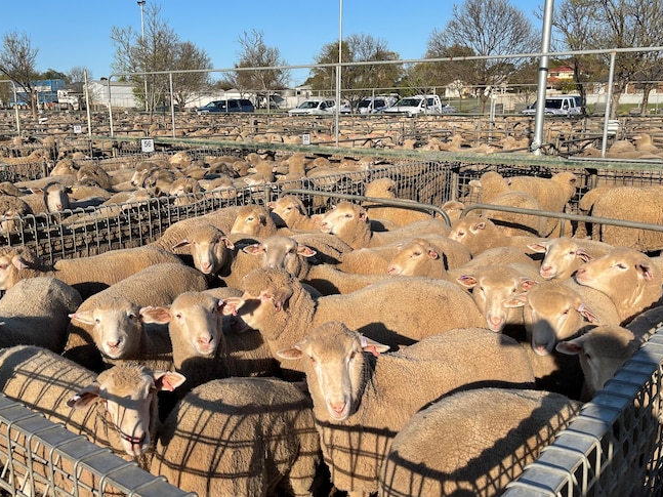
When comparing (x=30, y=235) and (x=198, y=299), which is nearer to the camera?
(x=198, y=299)

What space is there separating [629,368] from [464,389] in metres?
1.60

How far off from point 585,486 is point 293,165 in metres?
12.3

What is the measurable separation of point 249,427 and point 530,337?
84.6 inches

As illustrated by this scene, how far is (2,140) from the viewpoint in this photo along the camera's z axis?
22.0m

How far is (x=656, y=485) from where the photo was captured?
2.46 metres

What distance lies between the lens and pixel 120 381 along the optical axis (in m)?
3.17

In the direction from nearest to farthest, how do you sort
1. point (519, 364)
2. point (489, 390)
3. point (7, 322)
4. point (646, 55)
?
point (489, 390), point (519, 364), point (7, 322), point (646, 55)

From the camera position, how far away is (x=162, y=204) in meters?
7.97

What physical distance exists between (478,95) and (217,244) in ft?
109

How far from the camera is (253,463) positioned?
329 centimetres

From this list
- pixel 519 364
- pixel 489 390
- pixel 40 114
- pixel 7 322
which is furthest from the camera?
pixel 40 114

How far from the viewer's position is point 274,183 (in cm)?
899

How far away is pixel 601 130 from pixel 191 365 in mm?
19263

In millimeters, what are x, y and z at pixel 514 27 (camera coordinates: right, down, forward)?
(10607, -12852, 38767)

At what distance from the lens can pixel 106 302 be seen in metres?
4.40

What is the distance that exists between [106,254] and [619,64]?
1095 inches

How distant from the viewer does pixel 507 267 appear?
5.21 meters

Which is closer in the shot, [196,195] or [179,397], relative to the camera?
[179,397]

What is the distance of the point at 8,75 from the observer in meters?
31.7

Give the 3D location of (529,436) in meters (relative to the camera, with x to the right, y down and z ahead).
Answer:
(0.86, 0.81, 2.90)

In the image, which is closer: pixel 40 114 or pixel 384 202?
pixel 384 202

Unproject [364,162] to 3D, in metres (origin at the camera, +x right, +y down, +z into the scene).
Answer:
(0.66, -1.76, 13.41)
